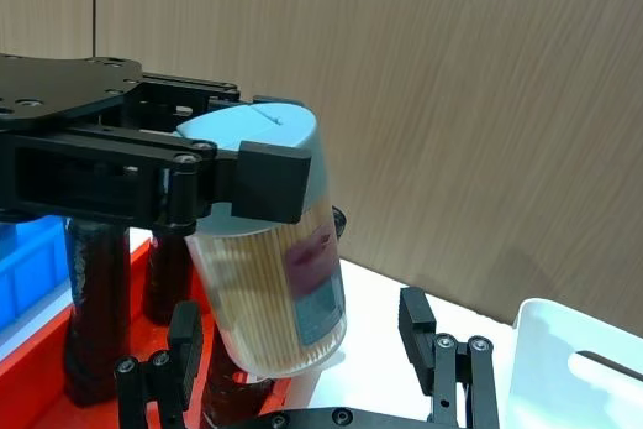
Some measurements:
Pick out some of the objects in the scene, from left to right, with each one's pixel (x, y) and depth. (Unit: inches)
dark bottle: [98, 254]; 12.5 in
dark bottle: [167, 283]; 17.3 in

